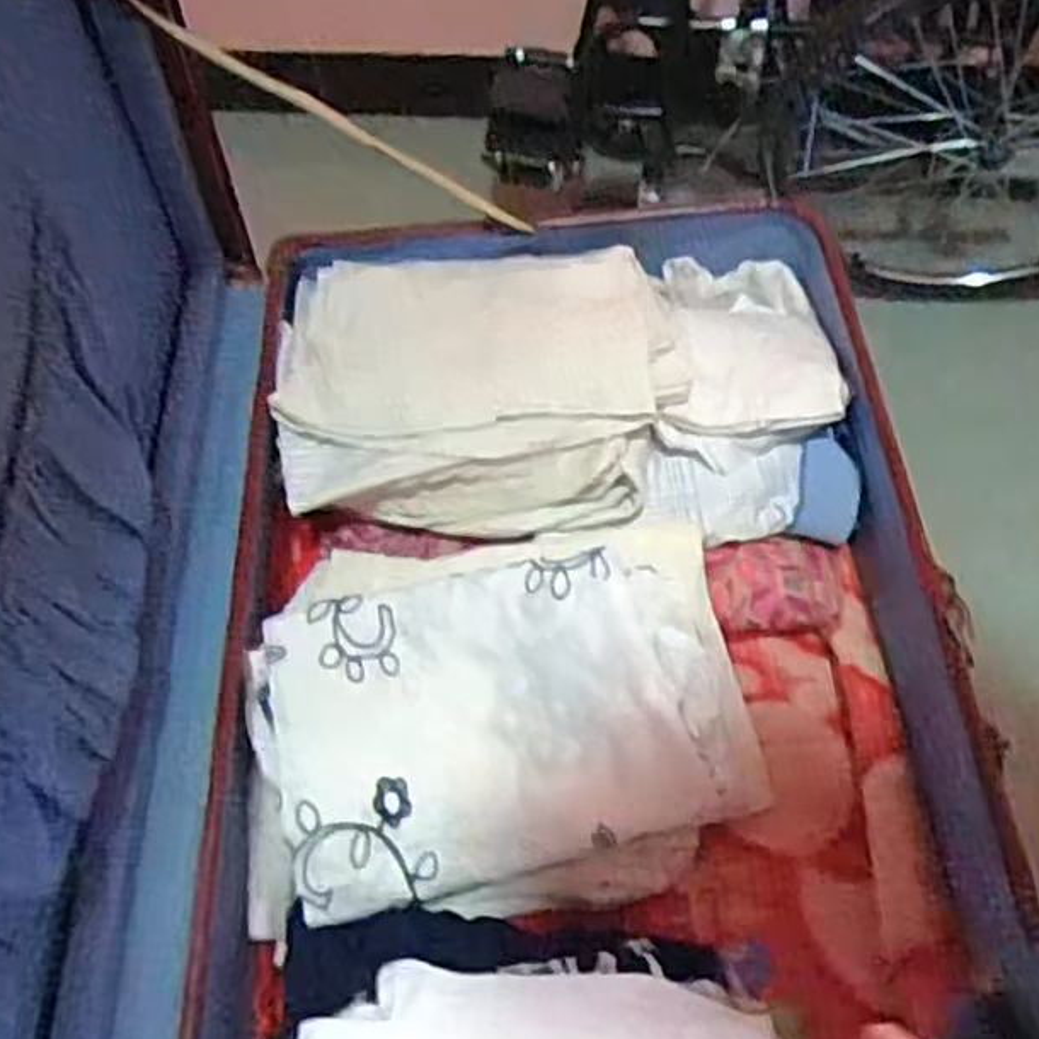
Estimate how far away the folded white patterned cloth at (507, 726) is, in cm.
67.5
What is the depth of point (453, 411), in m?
0.74
